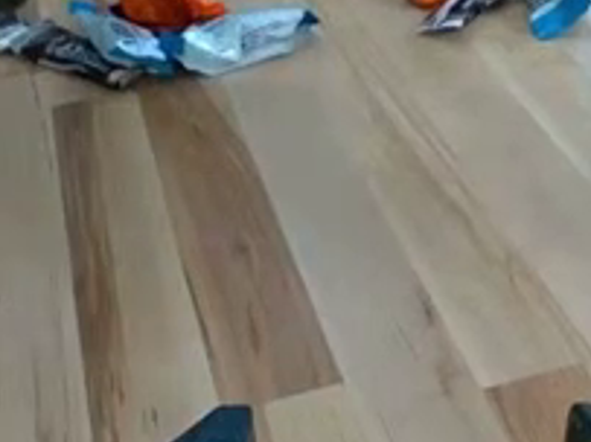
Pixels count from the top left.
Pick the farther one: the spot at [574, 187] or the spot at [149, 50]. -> The spot at [149, 50]
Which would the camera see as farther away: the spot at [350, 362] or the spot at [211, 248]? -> The spot at [211, 248]
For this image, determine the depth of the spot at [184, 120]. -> Approximately 18.7 inches
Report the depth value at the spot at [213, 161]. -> Approximately 17.4 inches
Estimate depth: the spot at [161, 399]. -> Approximately 13.0 inches
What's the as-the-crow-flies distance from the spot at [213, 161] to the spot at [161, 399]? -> Approximately 5.7 inches
